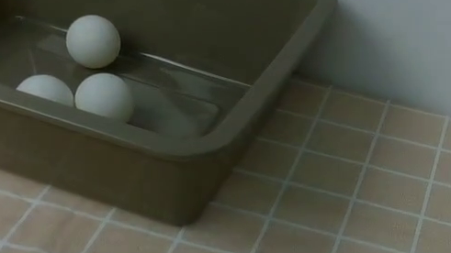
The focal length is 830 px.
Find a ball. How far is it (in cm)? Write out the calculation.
Pixel: (92, 35)
Endpoints: (73, 22), (112, 61)
Size in pixels = sqrt((112 - 73)^2 + (61 - 22)^2) = 55 px
Actual size: about 4.0 cm
Depth = focal length * actual size / size in pixels = 830 * 4.0 / 55 = 60.4 cm
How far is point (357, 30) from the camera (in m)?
0.64
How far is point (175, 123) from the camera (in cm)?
61.1
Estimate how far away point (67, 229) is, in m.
0.52
